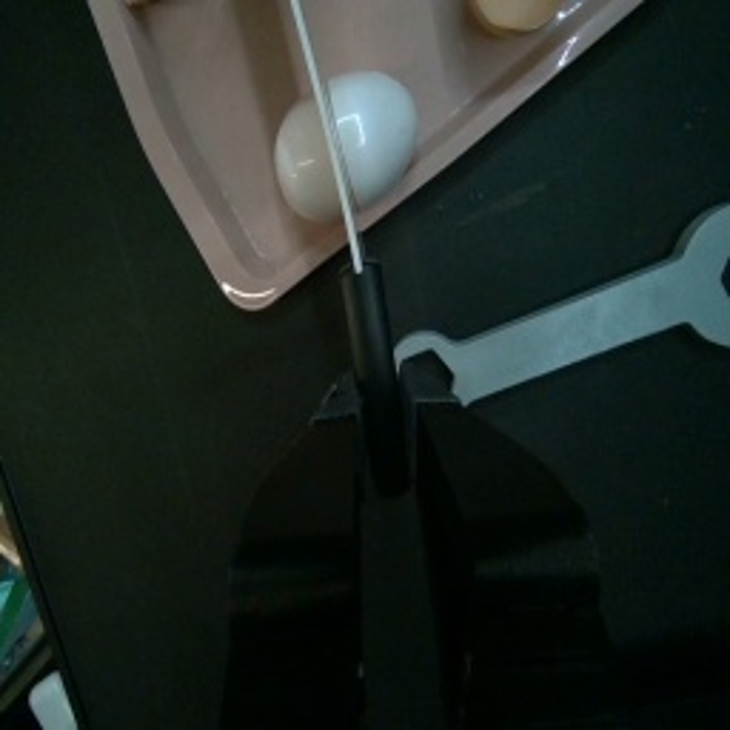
[INFO] the egg @ (349, 138) depth estimate: 6.2in
[INFO] the surface at (577, 369) camera range: 7.7in
[INFO] Euclidean distance the surface at (543, 297) to the egg @ (349, 138): 3.8in
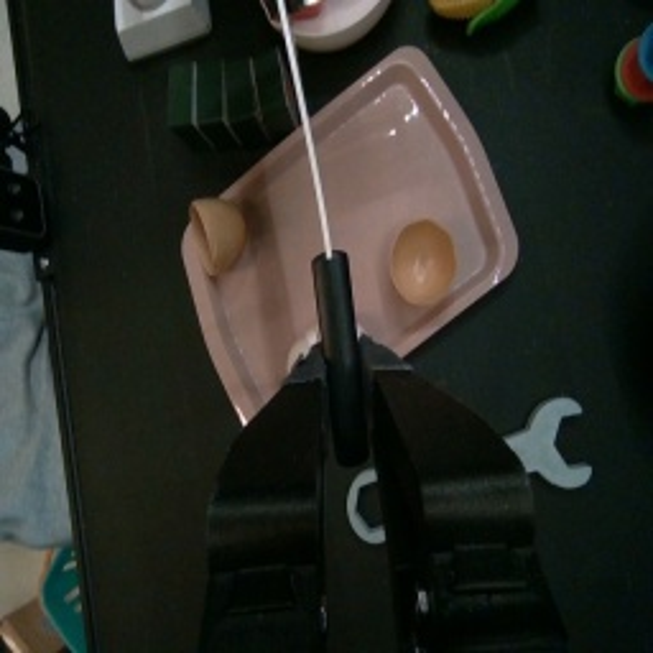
[INFO] the surface at (156, 485) depth estimate: 12.0in
[INFO] the tan half shell @ (215, 233) camera range: 10.8in
[INFO] Euclidean distance the brown egg @ (424, 258) to the tray @ (460, 154): 2.8in
